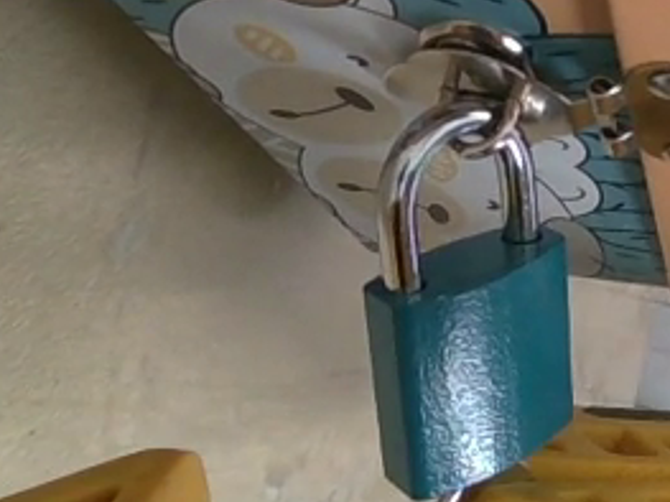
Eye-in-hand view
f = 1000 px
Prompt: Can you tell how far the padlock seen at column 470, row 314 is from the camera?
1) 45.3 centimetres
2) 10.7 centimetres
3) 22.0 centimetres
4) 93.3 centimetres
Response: 2

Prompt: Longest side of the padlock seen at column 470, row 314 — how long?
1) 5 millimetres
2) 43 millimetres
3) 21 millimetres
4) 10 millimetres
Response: 2

